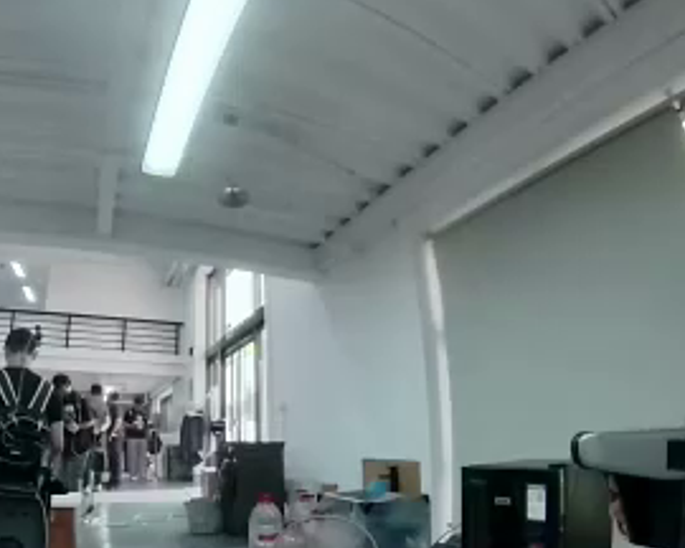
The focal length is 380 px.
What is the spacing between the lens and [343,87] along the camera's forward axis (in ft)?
6.882

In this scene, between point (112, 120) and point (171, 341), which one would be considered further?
point (171, 341)

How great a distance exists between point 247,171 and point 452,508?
8.583 feet

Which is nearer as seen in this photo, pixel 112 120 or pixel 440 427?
pixel 112 120

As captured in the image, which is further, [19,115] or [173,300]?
[173,300]

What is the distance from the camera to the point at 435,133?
2533 millimetres

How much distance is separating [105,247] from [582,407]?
3.305m

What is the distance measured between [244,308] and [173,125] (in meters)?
4.392

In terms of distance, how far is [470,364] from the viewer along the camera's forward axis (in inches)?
97.19

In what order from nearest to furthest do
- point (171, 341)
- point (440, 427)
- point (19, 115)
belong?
point (19, 115), point (440, 427), point (171, 341)

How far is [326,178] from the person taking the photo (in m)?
2.832

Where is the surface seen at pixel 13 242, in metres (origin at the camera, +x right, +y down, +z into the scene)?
(-2.410, -0.387, 2.266)

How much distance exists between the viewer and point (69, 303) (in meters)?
4.707

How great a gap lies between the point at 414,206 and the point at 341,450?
201.5 cm

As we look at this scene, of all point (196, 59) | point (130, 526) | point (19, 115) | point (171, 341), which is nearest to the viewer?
point (196, 59)

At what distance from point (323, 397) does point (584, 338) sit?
2.217m

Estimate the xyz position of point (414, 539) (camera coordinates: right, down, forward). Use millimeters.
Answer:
(517, 1548, 1983)

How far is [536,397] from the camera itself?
205.1 cm

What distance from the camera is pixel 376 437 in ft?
8.935

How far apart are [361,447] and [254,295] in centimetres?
330.5

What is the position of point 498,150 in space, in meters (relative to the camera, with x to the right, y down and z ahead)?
(0.942, -0.754, 2.377)

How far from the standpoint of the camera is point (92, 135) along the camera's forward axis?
1.987m

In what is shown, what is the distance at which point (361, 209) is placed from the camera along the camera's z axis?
128.42 inches
